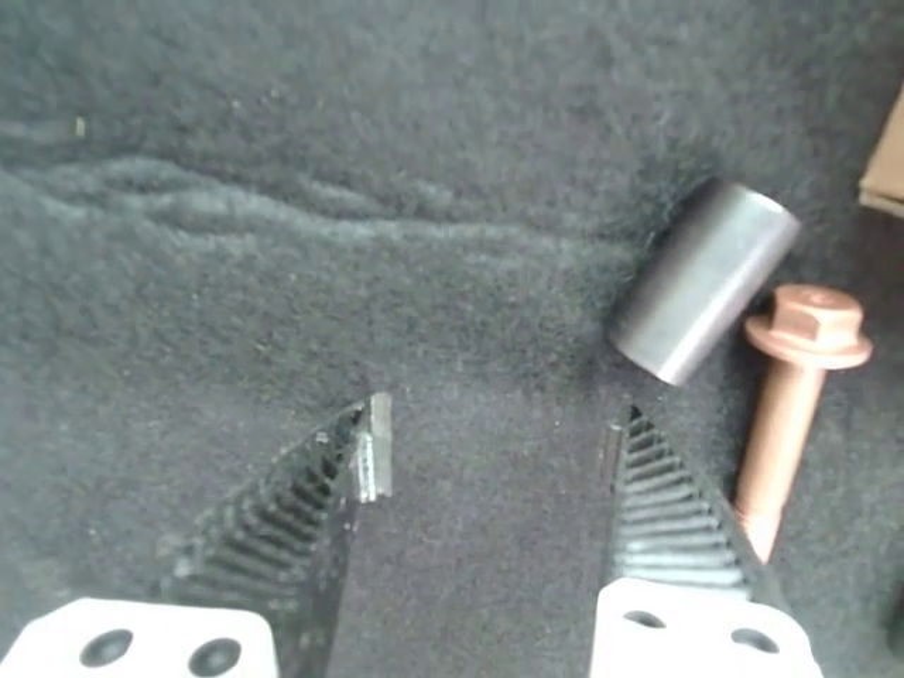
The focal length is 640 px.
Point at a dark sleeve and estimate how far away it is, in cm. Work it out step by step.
Position in the image: (702, 300)
Opposite edges: (634, 362), (760, 193)
Apparent size = sqrt((760 - 634)^2 + (362 - 193)^2) = 211 px
Actual size: about 3.8 cm
Depth = focal length * actual size / apparent size = 640 * 3.8 / 211 = 11.5 cm
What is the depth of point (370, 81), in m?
0.119
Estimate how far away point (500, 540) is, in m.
0.153
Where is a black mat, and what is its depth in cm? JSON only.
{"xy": [284, 212], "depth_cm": 12.7}
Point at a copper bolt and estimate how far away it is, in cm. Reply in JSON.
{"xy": [791, 383], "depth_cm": 13.1}
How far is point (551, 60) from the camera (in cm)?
11.8
